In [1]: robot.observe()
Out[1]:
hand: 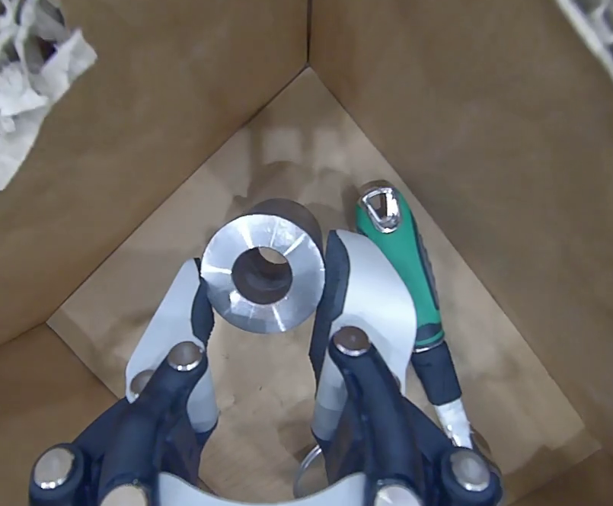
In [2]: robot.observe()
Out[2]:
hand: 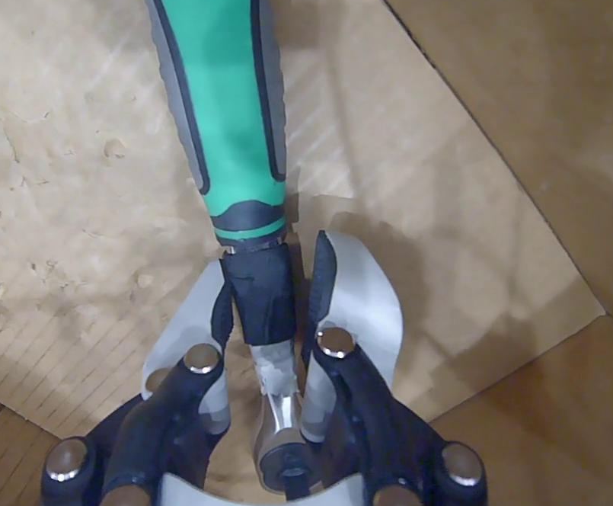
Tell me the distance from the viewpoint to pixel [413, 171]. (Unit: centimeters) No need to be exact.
11 cm.

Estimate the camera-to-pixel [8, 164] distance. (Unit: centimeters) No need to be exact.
10 cm.

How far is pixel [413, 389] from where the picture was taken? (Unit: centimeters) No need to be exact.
16 cm.

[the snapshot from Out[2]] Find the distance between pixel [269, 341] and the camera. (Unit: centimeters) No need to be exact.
11 cm.

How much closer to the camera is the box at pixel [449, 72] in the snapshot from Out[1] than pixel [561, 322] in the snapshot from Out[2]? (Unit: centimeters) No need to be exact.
6 cm.

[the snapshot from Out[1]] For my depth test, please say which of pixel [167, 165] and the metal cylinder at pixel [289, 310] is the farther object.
Pixel [167, 165].

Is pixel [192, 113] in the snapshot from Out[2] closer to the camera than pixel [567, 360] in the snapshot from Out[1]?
Yes.

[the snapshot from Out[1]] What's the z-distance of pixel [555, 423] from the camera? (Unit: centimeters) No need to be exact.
23 cm.

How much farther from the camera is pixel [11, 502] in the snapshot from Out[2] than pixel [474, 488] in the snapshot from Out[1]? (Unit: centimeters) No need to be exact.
7 cm.

